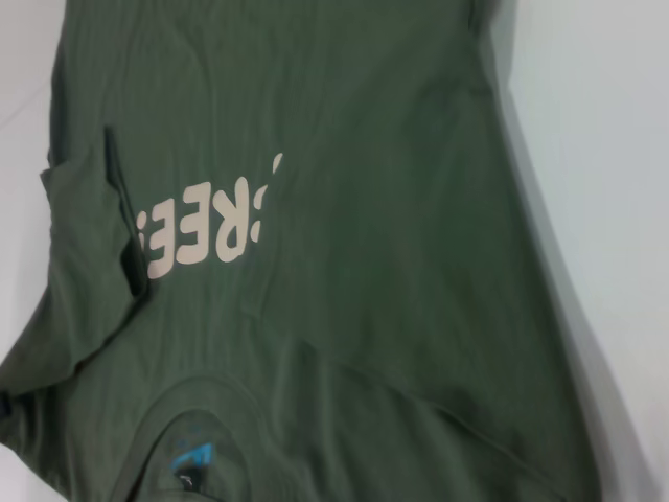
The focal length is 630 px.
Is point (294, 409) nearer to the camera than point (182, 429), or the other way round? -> point (294, 409)
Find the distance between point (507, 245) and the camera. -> 249 mm
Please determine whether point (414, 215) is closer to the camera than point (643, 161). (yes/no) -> no
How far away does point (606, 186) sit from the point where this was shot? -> 228 mm
